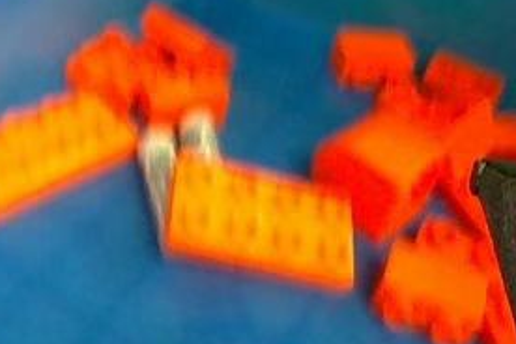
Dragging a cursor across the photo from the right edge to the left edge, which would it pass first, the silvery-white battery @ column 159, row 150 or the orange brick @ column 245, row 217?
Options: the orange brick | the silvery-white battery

the orange brick

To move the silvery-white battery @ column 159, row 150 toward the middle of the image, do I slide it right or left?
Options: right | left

right

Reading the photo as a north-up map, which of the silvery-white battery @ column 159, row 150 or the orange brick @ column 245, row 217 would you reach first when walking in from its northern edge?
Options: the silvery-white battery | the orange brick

the silvery-white battery

